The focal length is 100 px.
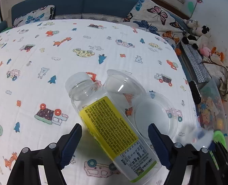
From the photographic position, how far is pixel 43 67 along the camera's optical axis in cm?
17.3

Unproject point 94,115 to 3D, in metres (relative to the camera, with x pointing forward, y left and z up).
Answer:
(0.103, 0.020, -0.024)

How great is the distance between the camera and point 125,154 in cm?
9.0

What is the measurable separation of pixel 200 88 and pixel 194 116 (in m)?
0.66

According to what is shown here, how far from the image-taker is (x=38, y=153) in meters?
0.06

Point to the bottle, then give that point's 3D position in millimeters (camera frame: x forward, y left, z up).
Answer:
[113,129], at (100, 1, -38)

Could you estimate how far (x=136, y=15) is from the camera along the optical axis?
0.72 metres

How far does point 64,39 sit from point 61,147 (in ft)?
0.84

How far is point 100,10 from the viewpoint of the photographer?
0.77 meters

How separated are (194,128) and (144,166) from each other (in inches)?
7.48

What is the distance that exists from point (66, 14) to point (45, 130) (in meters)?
1.12

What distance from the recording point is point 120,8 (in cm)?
73.9

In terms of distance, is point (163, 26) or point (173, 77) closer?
point (173, 77)

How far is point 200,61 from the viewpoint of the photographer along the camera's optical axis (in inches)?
26.79

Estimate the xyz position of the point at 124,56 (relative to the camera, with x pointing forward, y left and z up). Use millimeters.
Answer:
(234, -25, 85)

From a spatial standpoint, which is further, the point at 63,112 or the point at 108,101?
the point at 63,112

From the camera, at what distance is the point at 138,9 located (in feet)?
2.25

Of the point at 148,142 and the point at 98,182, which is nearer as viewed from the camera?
the point at 98,182
